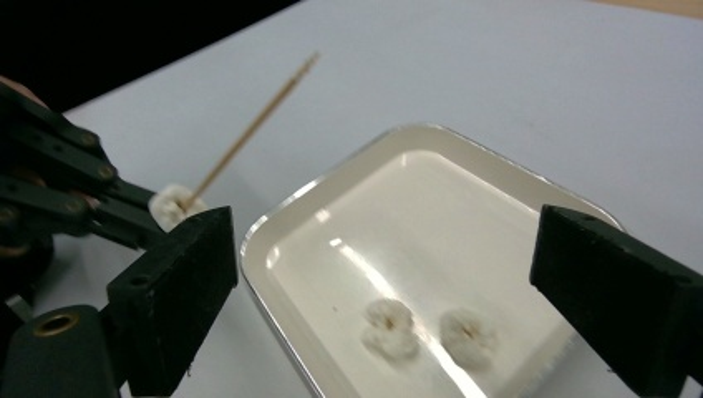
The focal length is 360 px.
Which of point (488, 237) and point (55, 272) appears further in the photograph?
point (55, 272)

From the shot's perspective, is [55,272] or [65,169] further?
[55,272]

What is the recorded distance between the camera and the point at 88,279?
23.2cm

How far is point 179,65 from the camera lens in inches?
17.08

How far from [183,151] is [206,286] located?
26.3 centimetres

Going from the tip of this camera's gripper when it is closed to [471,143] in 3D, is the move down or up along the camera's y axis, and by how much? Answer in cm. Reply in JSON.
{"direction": "up", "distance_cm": 3.9}

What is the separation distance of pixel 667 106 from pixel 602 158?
6.5 cm

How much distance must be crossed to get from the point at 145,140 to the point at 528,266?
13.03 inches

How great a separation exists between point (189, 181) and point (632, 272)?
0.28 metres

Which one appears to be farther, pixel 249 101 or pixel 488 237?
pixel 249 101

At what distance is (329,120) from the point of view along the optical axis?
0.29m

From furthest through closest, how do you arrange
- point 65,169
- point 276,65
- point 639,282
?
point 276,65, point 65,169, point 639,282

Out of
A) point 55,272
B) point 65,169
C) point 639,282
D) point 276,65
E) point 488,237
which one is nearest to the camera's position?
point 639,282

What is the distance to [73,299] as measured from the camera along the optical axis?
22.3 centimetres

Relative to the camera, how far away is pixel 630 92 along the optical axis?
243 millimetres

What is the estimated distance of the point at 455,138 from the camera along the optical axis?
8.78 inches

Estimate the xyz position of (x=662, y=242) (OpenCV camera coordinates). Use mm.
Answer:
(148, 21, 170)

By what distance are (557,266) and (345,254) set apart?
0.416 feet

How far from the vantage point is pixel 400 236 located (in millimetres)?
202

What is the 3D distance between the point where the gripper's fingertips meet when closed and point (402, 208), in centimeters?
10.5

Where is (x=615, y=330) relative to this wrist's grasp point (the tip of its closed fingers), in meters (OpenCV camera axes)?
(0.044, 0.020, -0.041)

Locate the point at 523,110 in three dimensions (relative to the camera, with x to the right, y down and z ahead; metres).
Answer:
(0.122, -0.062, 0.253)

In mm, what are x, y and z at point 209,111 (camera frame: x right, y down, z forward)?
(-134, -83, 343)

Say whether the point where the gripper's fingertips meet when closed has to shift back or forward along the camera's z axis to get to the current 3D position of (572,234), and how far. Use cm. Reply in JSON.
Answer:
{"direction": "back", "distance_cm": 3.1}

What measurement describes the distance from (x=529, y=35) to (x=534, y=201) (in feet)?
0.66

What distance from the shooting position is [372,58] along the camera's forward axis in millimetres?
347

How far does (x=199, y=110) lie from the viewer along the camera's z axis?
1.149 ft
